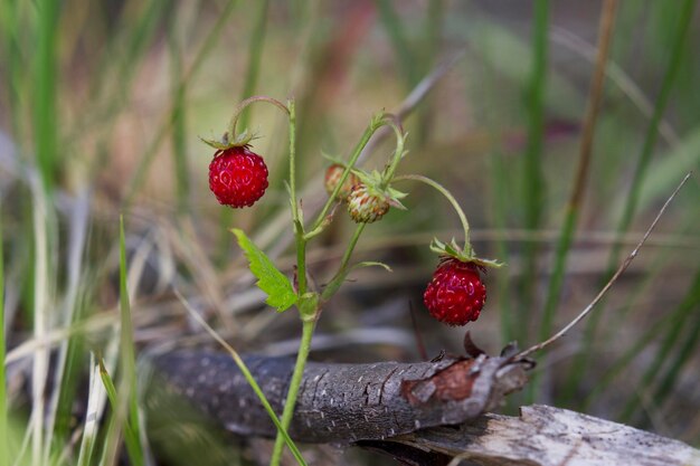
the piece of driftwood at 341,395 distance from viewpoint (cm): 22.6
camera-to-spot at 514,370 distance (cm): 20.1
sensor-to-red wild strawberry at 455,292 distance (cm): 21.9
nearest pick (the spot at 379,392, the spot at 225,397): spot at 379,392
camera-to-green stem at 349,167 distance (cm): 21.4
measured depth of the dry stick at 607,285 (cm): 22.0
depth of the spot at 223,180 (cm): 22.4
